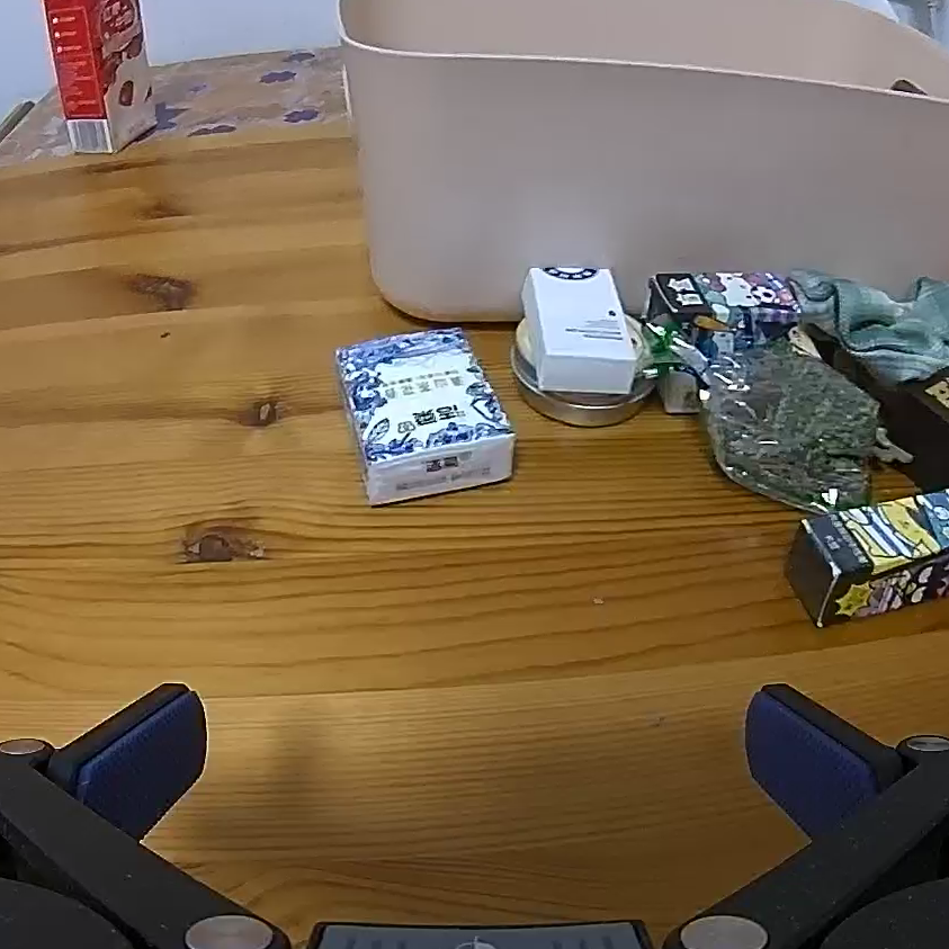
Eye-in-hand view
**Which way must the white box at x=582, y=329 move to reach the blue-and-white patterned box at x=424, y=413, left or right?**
left

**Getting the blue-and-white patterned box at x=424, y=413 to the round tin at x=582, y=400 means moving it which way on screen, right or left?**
right

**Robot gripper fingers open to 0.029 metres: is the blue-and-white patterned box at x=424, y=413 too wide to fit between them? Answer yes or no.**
yes

